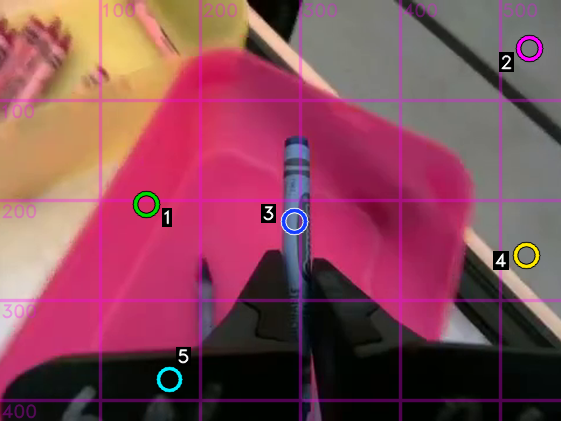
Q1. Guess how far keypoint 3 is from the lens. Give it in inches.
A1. ~4 in

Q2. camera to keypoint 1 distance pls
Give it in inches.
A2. ~7 in

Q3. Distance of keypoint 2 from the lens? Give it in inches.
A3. ~62 in

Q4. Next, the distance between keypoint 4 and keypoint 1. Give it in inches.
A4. ~51 in

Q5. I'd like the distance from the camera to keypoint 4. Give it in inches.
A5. ~47 in

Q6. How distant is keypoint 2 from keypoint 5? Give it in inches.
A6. ~78 in

